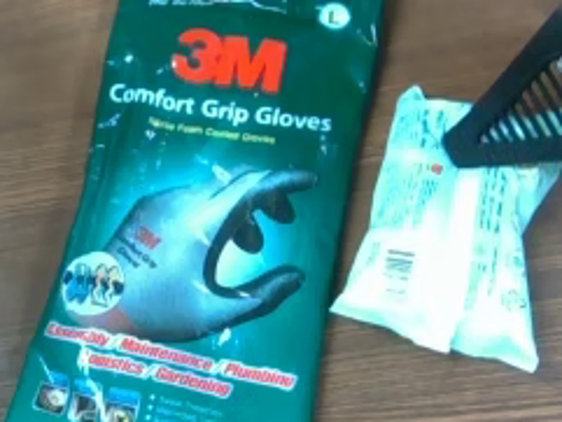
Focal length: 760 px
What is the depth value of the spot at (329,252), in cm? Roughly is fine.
37 cm
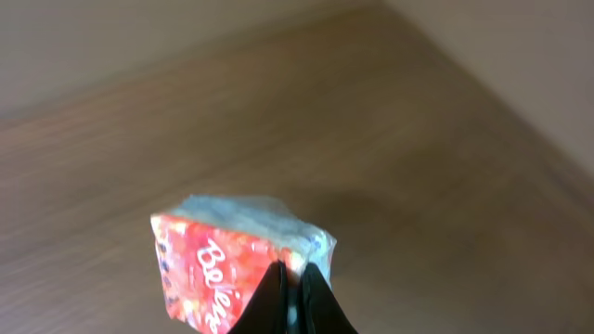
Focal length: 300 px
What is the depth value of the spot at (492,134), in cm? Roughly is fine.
32 cm
